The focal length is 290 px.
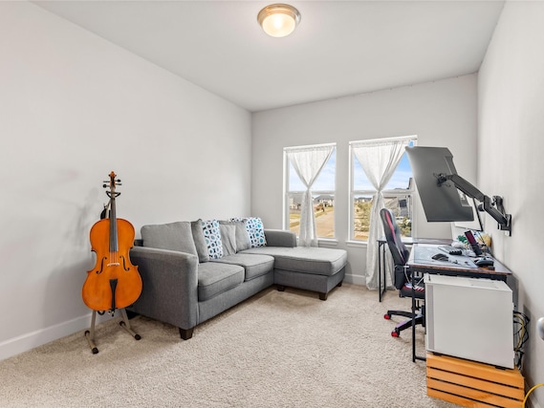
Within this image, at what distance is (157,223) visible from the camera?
3272 millimetres

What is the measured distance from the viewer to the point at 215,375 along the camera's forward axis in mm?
1924

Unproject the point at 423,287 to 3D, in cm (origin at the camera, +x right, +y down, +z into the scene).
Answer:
(132, 73, 255)

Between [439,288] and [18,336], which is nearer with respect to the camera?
[439,288]

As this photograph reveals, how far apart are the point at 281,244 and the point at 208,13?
9.69ft

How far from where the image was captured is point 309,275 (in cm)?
343

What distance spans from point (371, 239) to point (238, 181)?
7.24ft

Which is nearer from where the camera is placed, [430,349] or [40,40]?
[430,349]

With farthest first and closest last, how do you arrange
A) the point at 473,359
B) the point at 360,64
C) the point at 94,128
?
the point at 360,64 > the point at 94,128 > the point at 473,359

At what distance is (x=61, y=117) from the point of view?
95.0 inches

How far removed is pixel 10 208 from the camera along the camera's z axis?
2119 mm

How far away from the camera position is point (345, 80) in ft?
12.0

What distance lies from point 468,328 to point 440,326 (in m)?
0.15

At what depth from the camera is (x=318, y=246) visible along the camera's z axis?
14.3 ft

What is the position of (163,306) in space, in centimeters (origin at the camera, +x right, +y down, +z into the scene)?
(-95, 89, 248)

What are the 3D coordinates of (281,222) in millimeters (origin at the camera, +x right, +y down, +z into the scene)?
(152, 298, 4715)

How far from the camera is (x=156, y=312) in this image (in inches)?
100.0

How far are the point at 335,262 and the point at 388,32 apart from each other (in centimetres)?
240

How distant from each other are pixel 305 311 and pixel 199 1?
2.98 meters

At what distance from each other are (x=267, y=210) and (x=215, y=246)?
1.53m

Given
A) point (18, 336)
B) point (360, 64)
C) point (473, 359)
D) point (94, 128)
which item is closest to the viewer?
point (473, 359)

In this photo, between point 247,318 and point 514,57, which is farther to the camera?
point 247,318

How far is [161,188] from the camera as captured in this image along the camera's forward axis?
3322mm
